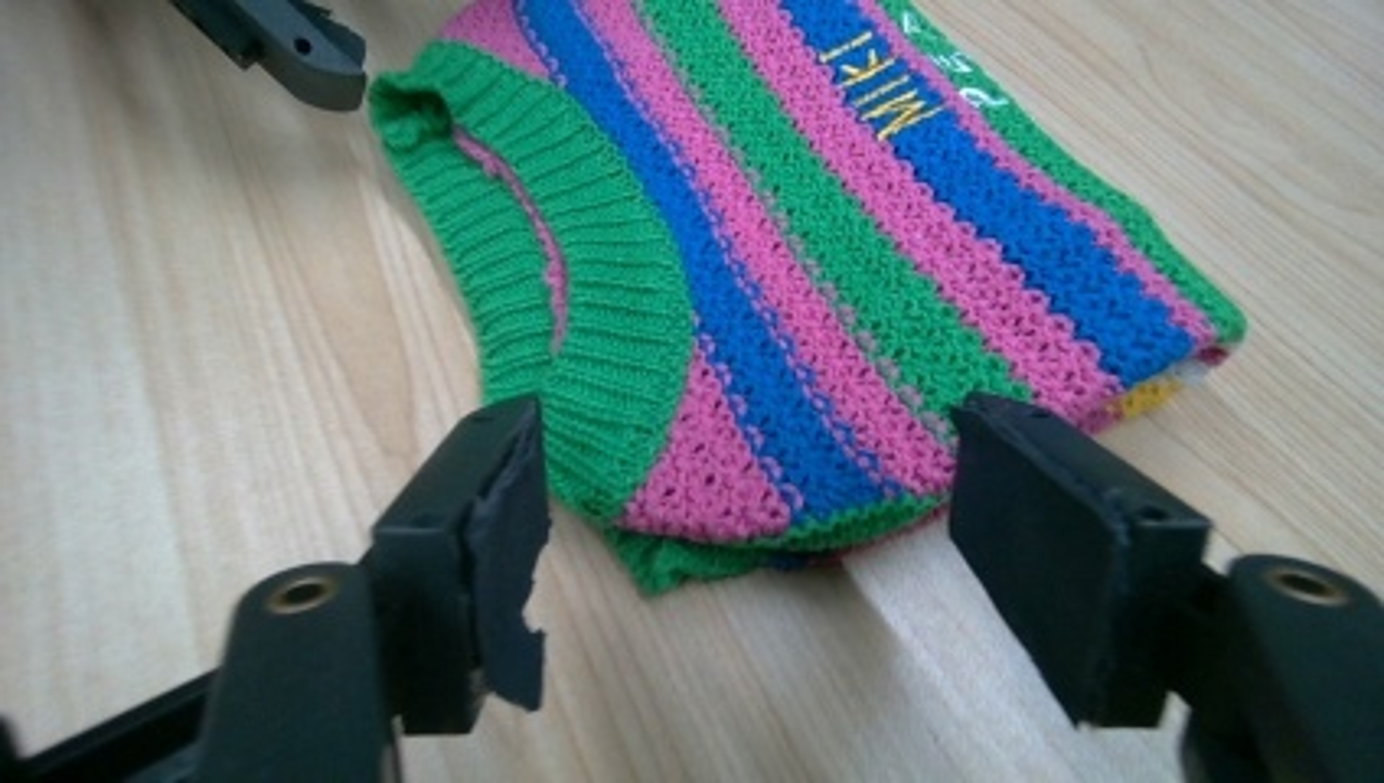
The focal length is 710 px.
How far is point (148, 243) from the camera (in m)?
0.153
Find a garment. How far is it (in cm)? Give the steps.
Position in the image: (781, 243)
Opposite edges: (480, 370), (1015, 103)
Apparent size = sqrt((1015 - 480)**2 + (370 - 103)**2) = 598 px
Real size ~ 12.5 cm
Depth = focal length * real size / apparent size = 710 * 12.5 / 598 = 14.8 cm
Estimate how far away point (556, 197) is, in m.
0.150
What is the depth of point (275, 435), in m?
0.131
